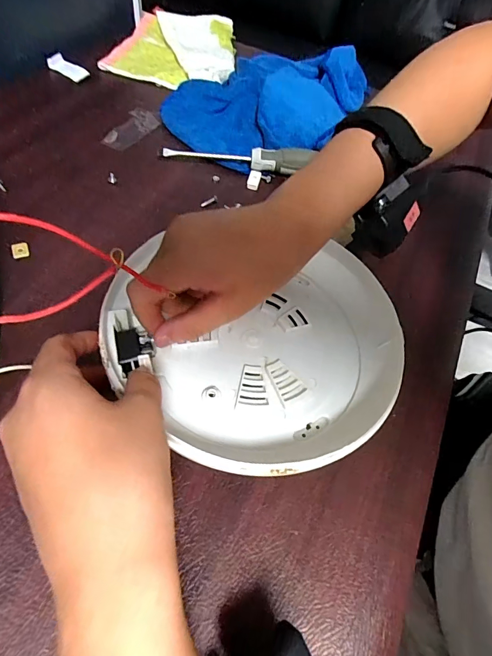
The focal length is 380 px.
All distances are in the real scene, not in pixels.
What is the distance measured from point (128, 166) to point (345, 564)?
1.335ft

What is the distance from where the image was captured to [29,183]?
1.246 ft

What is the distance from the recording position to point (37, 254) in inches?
12.74

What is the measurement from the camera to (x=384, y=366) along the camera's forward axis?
10.58 inches

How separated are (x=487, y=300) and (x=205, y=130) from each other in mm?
414

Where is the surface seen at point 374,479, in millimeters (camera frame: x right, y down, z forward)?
(83, 98, 245)

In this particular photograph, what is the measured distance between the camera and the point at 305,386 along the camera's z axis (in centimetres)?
26.5

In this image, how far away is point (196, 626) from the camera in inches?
7.63

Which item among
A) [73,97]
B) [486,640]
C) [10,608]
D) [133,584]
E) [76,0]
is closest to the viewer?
[133,584]

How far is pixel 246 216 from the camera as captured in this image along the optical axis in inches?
9.11

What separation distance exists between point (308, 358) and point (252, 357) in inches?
1.64

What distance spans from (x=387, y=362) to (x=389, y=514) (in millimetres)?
98

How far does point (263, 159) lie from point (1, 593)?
1.331 feet

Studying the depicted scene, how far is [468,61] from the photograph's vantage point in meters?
0.274

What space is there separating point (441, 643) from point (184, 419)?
0.962 feet

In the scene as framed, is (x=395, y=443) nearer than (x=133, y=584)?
No

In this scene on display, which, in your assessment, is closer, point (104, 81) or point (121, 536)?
point (121, 536)

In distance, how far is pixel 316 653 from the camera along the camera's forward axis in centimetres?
19.3

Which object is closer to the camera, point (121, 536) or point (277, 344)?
point (121, 536)

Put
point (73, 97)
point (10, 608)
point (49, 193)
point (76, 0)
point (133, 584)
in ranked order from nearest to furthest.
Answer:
point (133, 584) → point (10, 608) → point (49, 193) → point (73, 97) → point (76, 0)

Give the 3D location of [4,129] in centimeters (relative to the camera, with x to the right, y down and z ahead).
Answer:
(-26.6, -21.9, 42.0)

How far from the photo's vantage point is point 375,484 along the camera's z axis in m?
0.244

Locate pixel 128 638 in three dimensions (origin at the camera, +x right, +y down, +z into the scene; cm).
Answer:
(-3.7, 9.9, 12.2)
